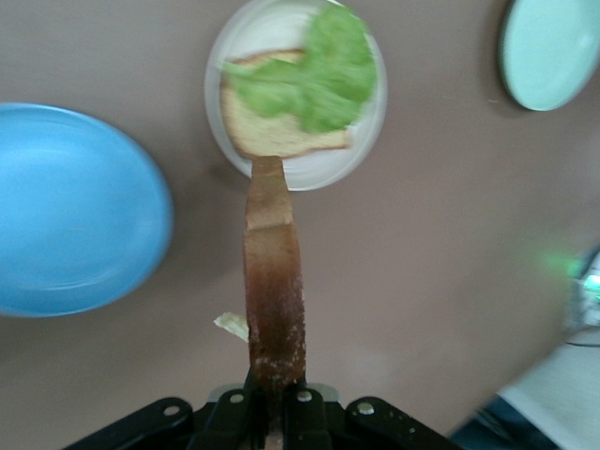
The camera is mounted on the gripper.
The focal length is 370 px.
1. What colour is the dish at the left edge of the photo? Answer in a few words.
Bright blue
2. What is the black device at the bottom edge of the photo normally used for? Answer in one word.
Gripping
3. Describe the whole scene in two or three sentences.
A black gripper holds a long brown strip that looks like bacon over a greyish-brown table. Beyond it, a white plate holds a slice of bread with green lettuce on top. A blue plate sits to the left, and a mint-green one is partly visible at the upper right.
4. How far does the spot @ (313, 172) lie from the point of view of this shot?
Approx. 44.0 cm
